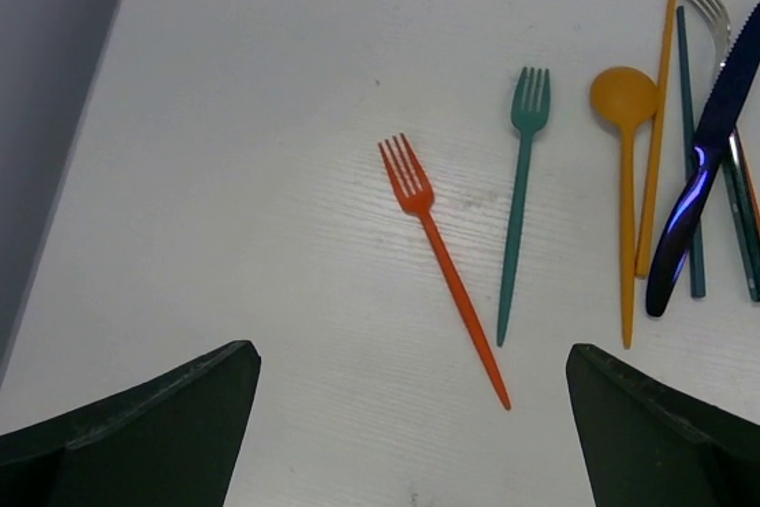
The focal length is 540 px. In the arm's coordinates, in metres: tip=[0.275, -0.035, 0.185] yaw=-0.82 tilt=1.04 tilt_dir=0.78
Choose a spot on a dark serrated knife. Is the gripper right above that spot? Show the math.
Dark serrated knife: pixel (730, 89)
Going straight down, the gripper lands at: (435, 367)
Offset right in the picture ≈ 0.173 m
Offset up in the picture ≈ 0.162 m
Picture right, in the arm's axes = (cos(yaw), sin(yaw)) = (cos(-0.82), sin(-0.82)) = (0.682, -0.731)
Picture up, in the arm's axes = (-sin(yaw), cos(yaw)) = (0.731, 0.682)
Move = offset right * picture right + offset up * picture up = 0.173 * (0.682, -0.731) + 0.162 * (0.731, 0.682) = (0.236, -0.016) m
Goal = tip + move = (0.275, -0.035) + (0.236, -0.016) = (0.511, -0.051) m
Distance to move = sqrt(0.236^2 + (-0.016)^2) = 0.237 m
Lined up (within 0.02 m)? 0.237 >= 0.02, so no
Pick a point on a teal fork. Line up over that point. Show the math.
Teal fork: pixel (529, 112)
Going straight down, the gripper lands at: (435, 367)
Offset right in the picture ≈ 0.056 m
Offset up in the picture ≈ 0.153 m
Picture right, in the arm's axes = (cos(yaw), sin(yaw)) = (cos(-0.82), sin(-0.82)) = (0.682, -0.731)
Picture up, in the arm's axes = (-sin(yaw), cos(yaw)) = (0.731, 0.682)
Move = offset right * picture right + offset up * picture up = 0.056 * (0.682, -0.731) + 0.153 * (0.731, 0.682) = (0.150, 0.063) m
Goal = tip + move = (0.275, -0.035) + (0.150, 0.063) = (0.425, 0.028) m
Distance to move = sqrt(0.150^2 + 0.063^2) = 0.163 m
Lined up to begin with (within 0.02 m)? 0.163 >= 0.02, so no
